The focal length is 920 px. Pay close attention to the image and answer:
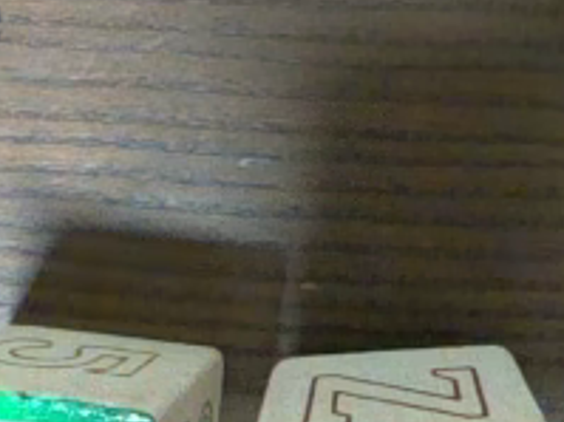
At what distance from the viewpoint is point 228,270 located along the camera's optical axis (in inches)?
4.80

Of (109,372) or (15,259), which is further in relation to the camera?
(15,259)

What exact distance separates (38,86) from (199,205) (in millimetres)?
26

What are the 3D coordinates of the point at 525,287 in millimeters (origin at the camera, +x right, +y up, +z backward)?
(32, -10, -116)

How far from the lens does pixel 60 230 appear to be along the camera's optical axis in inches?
4.93

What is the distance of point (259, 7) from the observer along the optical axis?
0.120 metres

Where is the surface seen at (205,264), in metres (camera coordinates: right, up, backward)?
(-0.010, -0.007, -0.122)

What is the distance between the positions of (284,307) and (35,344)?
0.031 metres

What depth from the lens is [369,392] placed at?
10.0 centimetres

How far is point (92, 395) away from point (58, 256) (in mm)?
33

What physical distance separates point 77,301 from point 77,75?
0.030m

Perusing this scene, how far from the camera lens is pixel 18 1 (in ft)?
0.409

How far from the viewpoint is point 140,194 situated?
12.3 cm

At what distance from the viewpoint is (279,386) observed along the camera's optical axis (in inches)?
4.11

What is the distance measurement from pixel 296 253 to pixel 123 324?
0.025 m

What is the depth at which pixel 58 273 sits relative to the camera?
0.126 metres

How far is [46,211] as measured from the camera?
0.125m

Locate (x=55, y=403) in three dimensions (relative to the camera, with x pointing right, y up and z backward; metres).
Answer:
(-0.022, -0.019, -0.095)
